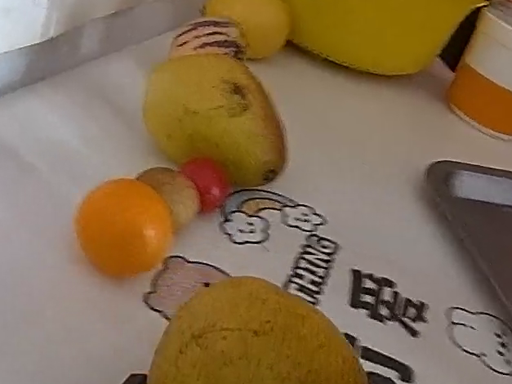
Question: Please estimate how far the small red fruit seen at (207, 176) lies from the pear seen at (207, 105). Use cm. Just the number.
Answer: 3.0

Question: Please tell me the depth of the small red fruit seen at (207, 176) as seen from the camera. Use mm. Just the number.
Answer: 249

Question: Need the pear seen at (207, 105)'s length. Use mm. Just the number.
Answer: 66

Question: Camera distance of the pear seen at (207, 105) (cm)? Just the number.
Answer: 25.1

